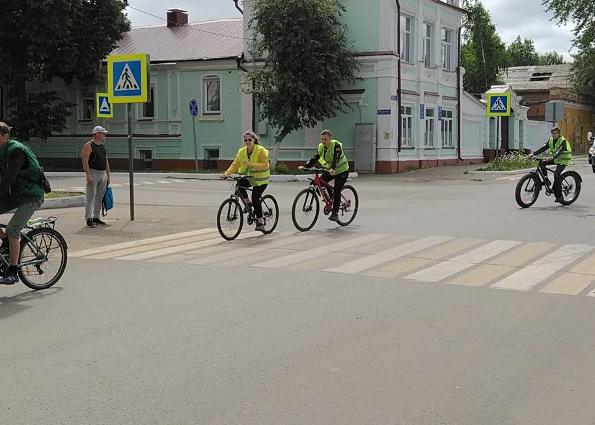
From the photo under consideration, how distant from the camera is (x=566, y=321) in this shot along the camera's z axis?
758 centimetres

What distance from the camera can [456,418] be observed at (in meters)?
4.98

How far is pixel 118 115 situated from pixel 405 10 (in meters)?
14.9

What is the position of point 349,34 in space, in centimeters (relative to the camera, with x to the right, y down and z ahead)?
(211, -732, 3565)

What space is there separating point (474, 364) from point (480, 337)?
0.82 m

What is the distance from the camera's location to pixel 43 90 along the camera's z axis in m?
43.0

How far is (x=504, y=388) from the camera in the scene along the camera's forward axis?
5.58m

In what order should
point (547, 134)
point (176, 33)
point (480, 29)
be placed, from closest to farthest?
point (176, 33) < point (547, 134) < point (480, 29)

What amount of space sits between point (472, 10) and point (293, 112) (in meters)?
40.3

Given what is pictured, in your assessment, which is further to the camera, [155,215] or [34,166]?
[155,215]

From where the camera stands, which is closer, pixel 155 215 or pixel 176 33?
pixel 155 215

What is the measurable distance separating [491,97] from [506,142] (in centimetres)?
1944

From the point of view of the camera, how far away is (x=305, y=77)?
105ft

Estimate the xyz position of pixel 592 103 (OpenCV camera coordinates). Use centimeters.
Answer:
(2148, -799, 6450)

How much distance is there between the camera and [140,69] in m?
15.3

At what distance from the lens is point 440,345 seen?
21.7 ft

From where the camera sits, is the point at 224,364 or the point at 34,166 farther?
the point at 34,166

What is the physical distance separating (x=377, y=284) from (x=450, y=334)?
232 centimetres

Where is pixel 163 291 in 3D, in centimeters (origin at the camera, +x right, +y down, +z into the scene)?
(-136, 81, 871)

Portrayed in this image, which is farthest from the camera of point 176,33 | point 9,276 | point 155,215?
point 176,33

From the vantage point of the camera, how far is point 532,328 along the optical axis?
7.30 m

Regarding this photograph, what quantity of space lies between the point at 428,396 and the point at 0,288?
5.40 metres

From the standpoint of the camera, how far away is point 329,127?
36.0m
